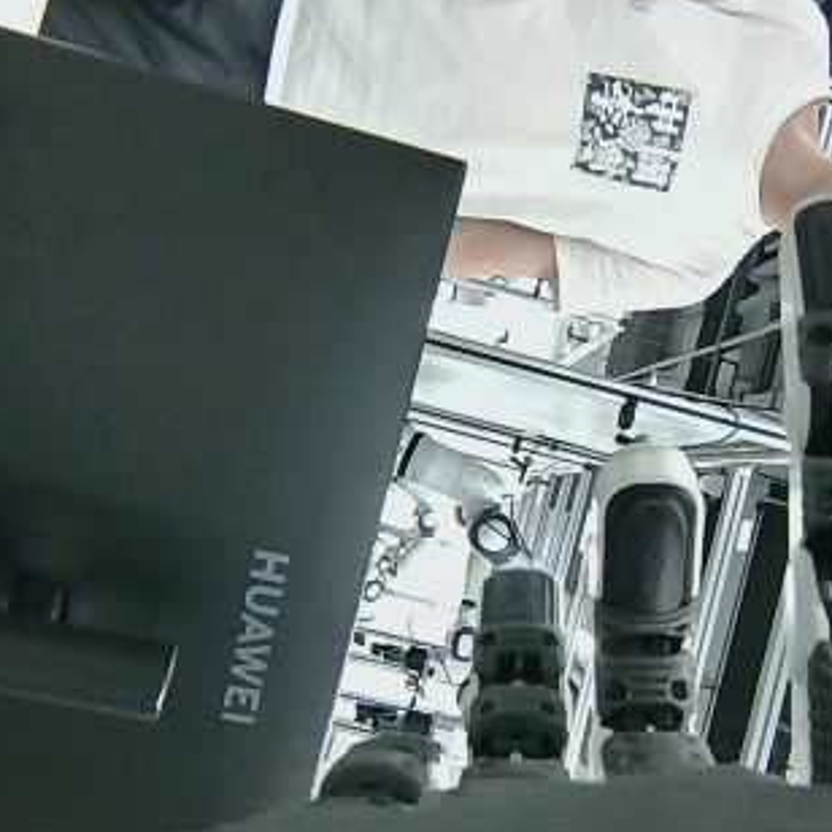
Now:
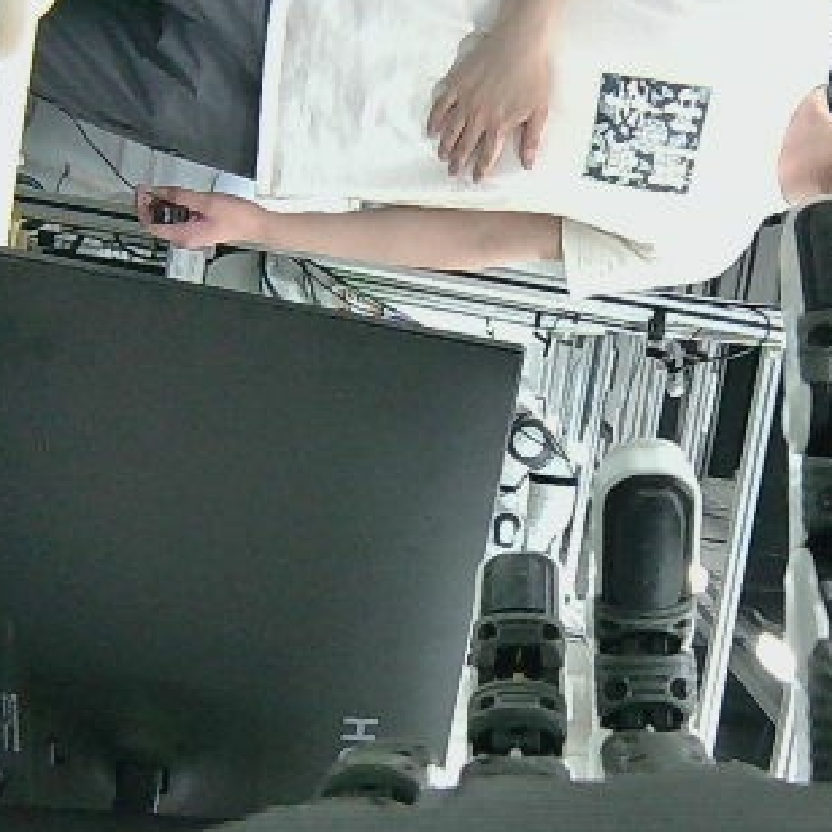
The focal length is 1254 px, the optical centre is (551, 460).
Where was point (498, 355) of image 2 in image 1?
[441, 165]
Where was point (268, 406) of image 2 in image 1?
[213, 198]
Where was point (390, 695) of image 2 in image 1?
[304, 529]
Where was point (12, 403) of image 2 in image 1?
out of view
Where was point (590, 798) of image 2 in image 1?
on the gripper
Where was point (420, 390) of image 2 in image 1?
[362, 194]
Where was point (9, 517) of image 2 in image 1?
out of view
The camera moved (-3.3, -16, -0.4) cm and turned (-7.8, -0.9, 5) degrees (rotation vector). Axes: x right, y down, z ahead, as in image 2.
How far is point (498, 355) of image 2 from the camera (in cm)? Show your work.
Match in image 1: (441, 165)
Lens distortion: small
Without the rotation = (441, 165) rotated by (7.8, 0.9, -5) degrees = (423, -11)
Shift in y = -11 - 355 = -366 px
Pixels from centre = -11 - 460 = -471 px
Depth = (focal length * move down - pixels from centre * move ahead) / shift = (1254 * (-16) - (-471) * (-0.4)) / (-366) = (-20064 - 188.4) / (-366) = -20252.4 / (-366) = 55.3 cm
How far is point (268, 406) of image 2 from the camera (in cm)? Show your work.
Match in image 1: (213, 198)
Lens distortion: small
Without the rotation = (213, 198) rotated by (7.8, 0.9, -5) degrees = (192, 46)
Shift in y = 46 - 406 = -360 px
Pixels from centre = 46 - 460 = -414 px
Depth = (focal length * move down - pixels from centre * move ahead) / shift = (1254 * (-16) - (-414) * (-0.4)) / (-360) = (-20064 - 165.6) / (-360) = -20229.6 / (-360) = 56.2 cm
